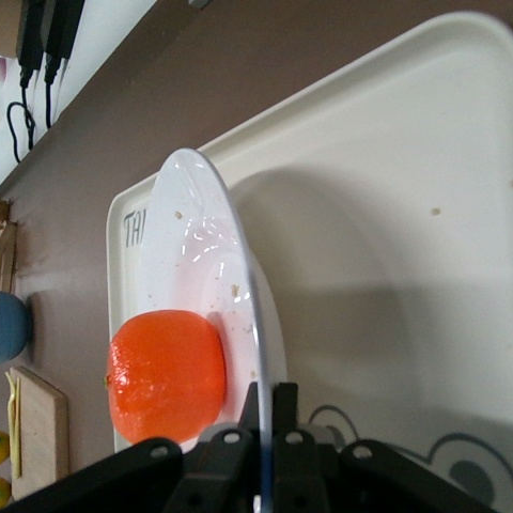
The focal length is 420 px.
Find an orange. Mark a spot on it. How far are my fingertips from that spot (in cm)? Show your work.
Where the fingertips would meet: at (275, 408), depth ~ 16.4 cm
Orange: at (166, 379), depth ~ 20.8 cm
Forward = object depth - fingertip depth = 20.8 - 16.4 = 4.4 cm
Right of the fingertips ~ -5.8 cm
Down from the fingertips ~ 0.2 cm
Straight-line distance = sqrt(forward**2 + right**2 + down**2) = sqrt(4.4**2 + (-5.8)**2 + 0.2**2) = 7.3 cm
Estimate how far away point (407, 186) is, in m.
0.18
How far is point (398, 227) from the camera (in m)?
0.18
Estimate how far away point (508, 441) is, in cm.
14.7
